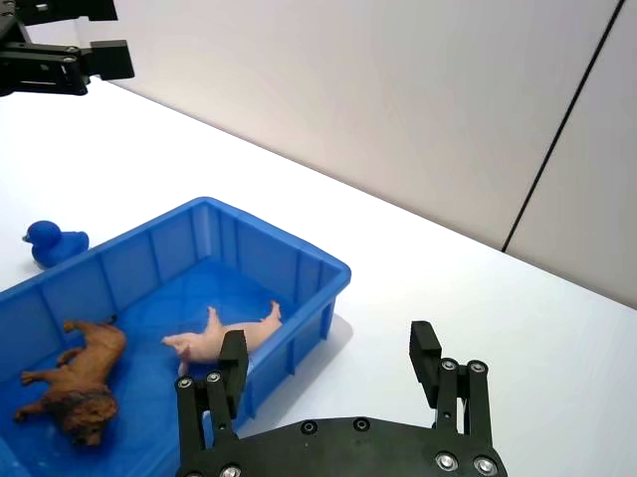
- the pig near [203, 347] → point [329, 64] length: 408 mm
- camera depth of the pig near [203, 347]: 310 mm
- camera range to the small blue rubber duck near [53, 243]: 381 mm
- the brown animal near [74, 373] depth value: 262 mm
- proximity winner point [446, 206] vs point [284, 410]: Point [284, 410]
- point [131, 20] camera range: 740 mm
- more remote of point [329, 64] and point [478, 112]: Point [329, 64]
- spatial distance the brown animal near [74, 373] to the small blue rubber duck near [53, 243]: 175 mm
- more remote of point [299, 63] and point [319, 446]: Point [299, 63]
